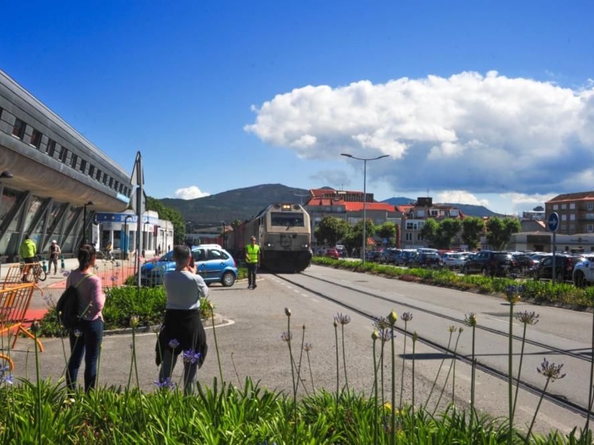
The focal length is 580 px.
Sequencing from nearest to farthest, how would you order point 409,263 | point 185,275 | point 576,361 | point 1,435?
point 1,435, point 185,275, point 576,361, point 409,263

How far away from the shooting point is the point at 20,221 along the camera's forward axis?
1577 inches

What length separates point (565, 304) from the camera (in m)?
17.7

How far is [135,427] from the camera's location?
145 inches

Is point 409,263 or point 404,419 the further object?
point 409,263

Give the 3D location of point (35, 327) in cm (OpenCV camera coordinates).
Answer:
(-157, 63, 352)

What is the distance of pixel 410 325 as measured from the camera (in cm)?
1214

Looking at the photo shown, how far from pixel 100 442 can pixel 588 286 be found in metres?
19.5

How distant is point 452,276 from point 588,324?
42.1 feet

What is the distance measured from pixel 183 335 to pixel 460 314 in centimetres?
1049

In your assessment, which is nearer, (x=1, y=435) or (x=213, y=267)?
(x=1, y=435)

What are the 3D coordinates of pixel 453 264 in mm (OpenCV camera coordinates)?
(13461, 3643, 50366)

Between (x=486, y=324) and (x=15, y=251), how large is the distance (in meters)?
36.9

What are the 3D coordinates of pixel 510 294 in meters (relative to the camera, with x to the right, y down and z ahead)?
(1.03, 0.35, 2.82)

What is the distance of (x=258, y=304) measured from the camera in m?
16.0

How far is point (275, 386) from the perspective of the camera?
6.50m

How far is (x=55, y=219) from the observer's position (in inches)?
1962

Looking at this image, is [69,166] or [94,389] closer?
[94,389]

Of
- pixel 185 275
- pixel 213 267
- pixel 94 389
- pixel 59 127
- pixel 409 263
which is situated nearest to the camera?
pixel 94 389

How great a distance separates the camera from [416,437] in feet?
11.0

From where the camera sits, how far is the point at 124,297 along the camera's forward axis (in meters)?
12.0

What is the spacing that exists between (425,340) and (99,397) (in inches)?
268

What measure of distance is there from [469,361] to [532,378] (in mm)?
996
